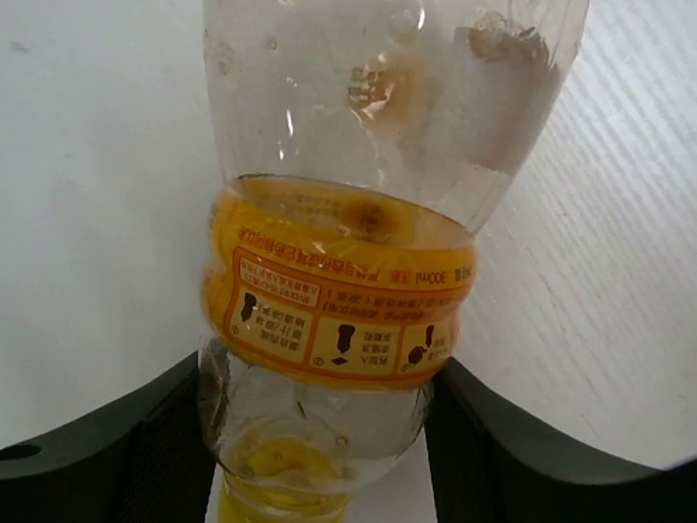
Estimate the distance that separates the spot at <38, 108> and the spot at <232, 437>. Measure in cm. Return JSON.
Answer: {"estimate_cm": 14.3}
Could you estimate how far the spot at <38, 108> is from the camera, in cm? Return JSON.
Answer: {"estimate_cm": 19.1}
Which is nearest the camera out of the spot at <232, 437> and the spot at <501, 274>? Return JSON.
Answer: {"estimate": "spot at <232, 437>"}
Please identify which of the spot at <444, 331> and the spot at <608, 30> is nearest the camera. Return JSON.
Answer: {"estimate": "spot at <444, 331>"}
